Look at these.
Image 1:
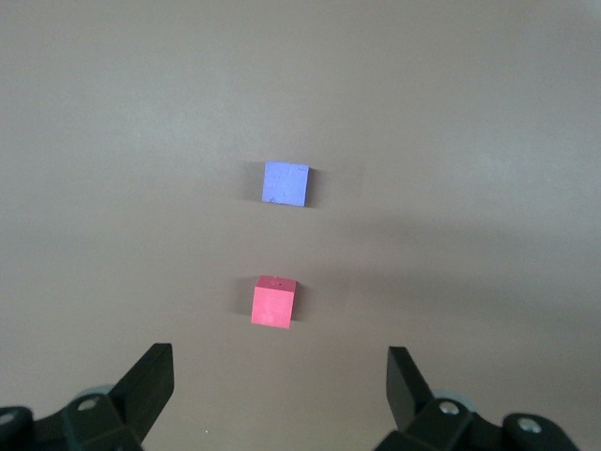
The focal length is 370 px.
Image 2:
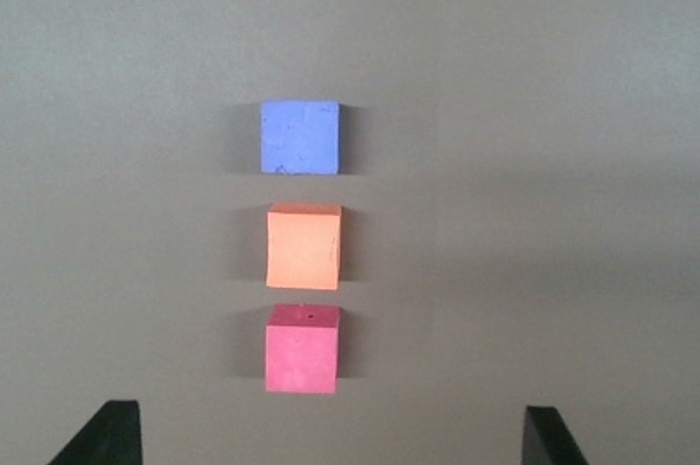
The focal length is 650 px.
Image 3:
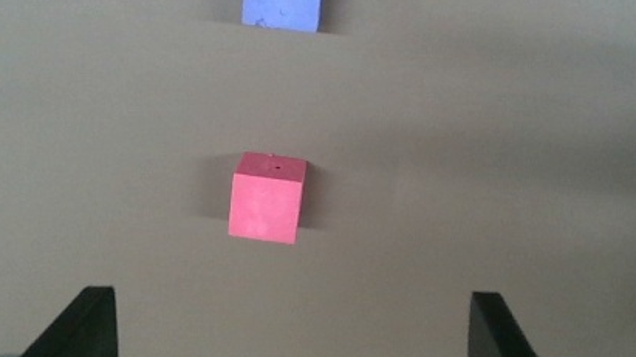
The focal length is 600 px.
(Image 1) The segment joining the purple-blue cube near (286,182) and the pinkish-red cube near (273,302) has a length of 7 inches.
